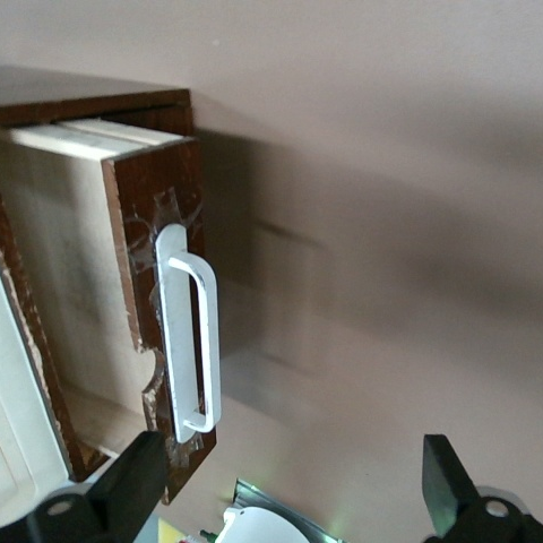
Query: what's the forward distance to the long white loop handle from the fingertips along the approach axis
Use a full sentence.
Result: Ignoring sideways offset, the long white loop handle is ahead of the fingertips along the tool axis by 203 mm.
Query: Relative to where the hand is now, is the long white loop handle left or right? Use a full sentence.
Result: With the gripper as reference, the long white loop handle sits to the left.
